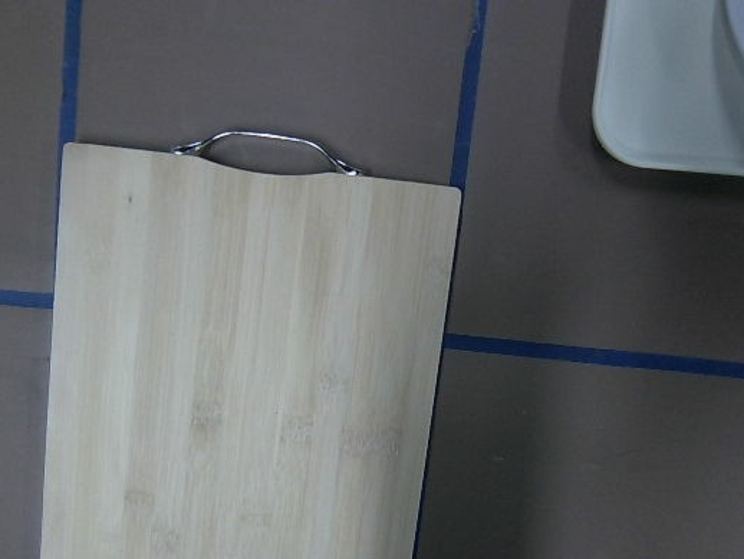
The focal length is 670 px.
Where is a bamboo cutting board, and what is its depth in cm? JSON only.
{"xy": [250, 316], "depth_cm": 41.3}
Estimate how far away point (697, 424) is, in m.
0.43
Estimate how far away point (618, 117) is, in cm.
40.3
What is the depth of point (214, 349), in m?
0.42
